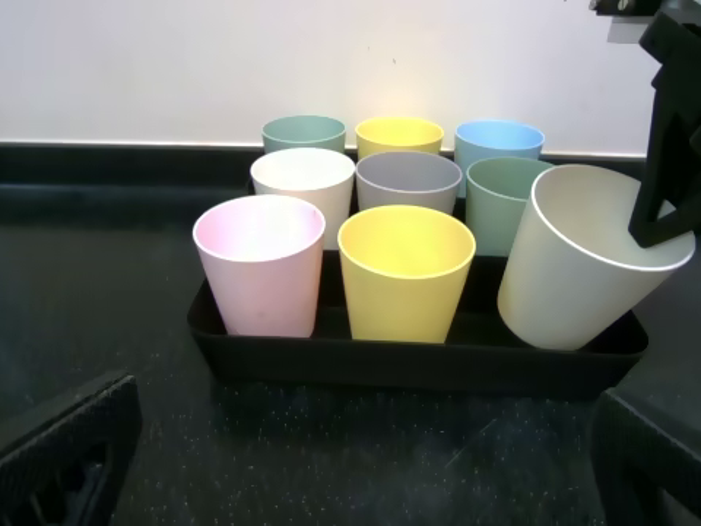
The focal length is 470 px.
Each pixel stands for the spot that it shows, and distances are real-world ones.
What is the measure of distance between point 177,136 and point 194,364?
14.09 inches

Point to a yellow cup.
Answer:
(408,271)

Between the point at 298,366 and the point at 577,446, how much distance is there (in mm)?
163

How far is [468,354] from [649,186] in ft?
0.408

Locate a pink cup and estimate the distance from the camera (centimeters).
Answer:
(260, 263), 26.3 centimeters

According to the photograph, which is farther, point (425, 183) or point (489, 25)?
point (489, 25)

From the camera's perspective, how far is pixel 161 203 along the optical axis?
52.1 cm

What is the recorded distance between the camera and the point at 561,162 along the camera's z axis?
21.67 inches

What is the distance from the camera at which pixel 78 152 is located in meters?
0.555

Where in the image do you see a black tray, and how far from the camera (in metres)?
(395, 367), 0.281 metres

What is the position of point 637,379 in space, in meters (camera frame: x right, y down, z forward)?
(0.183, 0.074, 0.303)

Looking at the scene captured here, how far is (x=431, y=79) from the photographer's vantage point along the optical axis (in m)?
0.529

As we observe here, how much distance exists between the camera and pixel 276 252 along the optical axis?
342 mm

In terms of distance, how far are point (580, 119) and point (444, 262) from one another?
355 mm

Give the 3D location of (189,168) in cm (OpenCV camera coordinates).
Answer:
(-19.3, -11.3, 56.1)

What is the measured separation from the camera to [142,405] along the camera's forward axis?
0.282m

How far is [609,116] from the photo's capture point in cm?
54.5

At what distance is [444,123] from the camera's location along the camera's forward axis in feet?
1.822

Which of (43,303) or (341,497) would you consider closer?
(341,497)

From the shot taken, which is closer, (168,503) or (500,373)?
(168,503)
